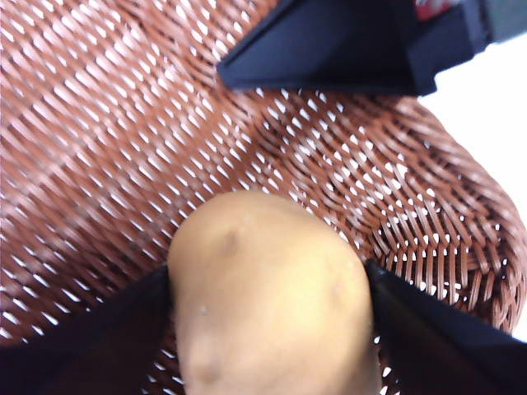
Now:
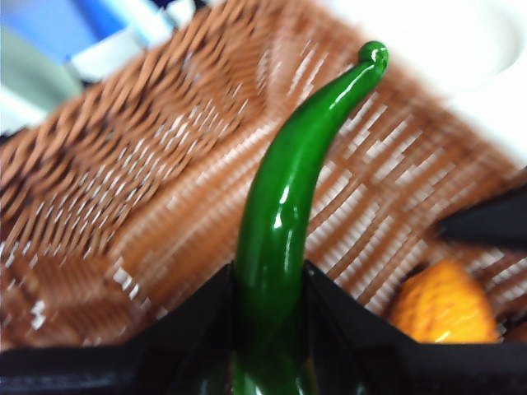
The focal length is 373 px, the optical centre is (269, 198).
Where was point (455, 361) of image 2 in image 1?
on the gripper
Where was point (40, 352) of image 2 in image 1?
on the gripper
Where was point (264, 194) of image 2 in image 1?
moved
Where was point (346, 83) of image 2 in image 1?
out of view
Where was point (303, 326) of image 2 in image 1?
on the gripper
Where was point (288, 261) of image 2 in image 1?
moved
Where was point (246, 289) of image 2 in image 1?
moved
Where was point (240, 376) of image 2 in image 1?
moved
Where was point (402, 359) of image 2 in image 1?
on the gripper
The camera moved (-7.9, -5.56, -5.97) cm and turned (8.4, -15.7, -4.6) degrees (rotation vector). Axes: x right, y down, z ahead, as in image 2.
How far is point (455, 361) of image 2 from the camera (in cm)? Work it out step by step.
Match in image 1: it moves with the camera, so can't triangulate
Estimated depth ≈ 5.4 cm
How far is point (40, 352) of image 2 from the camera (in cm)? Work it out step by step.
Match in image 1: it moves with the camera, so can't triangulate
Estimated depth ≈ 5.7 cm
